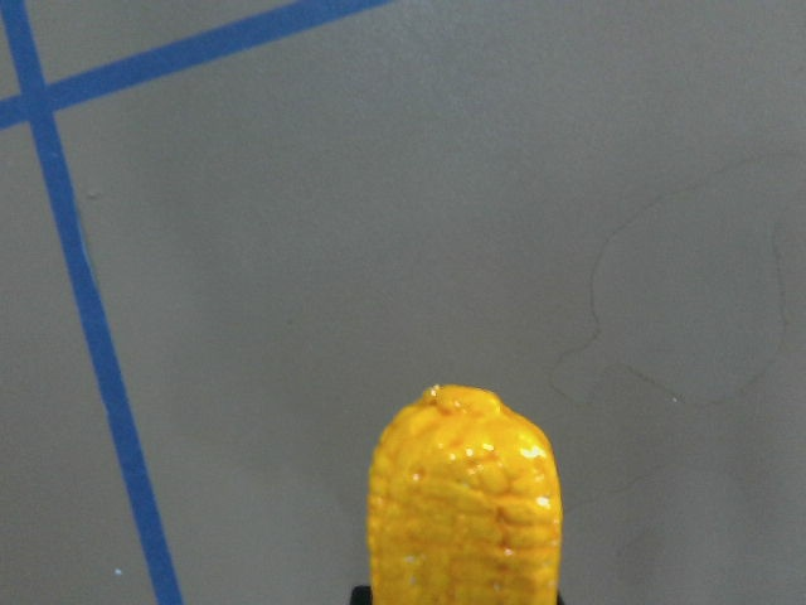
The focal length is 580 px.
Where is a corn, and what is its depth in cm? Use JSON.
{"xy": [466, 517], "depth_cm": 13.0}
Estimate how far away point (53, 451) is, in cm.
21.8
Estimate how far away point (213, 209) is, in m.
0.210
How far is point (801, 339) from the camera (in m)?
0.193
